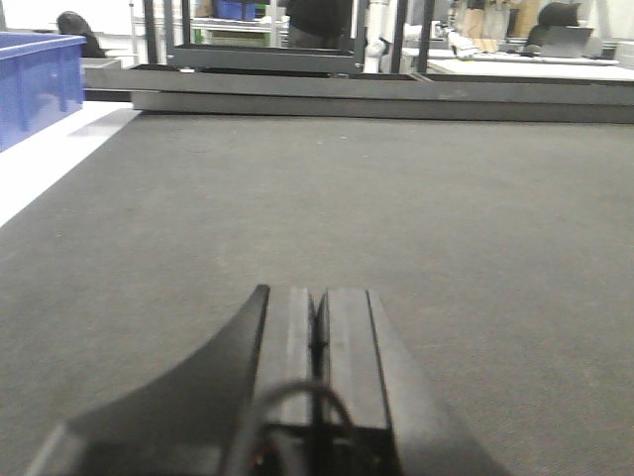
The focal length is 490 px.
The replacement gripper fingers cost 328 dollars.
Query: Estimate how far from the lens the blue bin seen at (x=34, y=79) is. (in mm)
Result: 940 millimeters.
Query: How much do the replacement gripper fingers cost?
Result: The replacement gripper fingers cost 328 dollars.
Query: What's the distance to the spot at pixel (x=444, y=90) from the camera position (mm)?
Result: 1046 millimeters.
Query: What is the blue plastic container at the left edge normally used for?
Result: Holding or storing things
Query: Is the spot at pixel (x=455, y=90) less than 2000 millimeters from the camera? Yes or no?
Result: Yes.
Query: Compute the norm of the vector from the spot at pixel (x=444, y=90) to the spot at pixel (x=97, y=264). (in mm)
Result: 834 millimeters.
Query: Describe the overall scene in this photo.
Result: A wide, mostly empty grey-brown surface fills the view, with the gripper's dark jaws reaching in from the bottom. A blue container sits at the upper left, and metal framing runs along the far edge. Beyond it is a cluttered background with white surfaces and some dark shapes.
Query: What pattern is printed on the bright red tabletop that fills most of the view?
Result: The large surface filling most of the view is plain grey-brown, not bright red, and has no printed pattern.
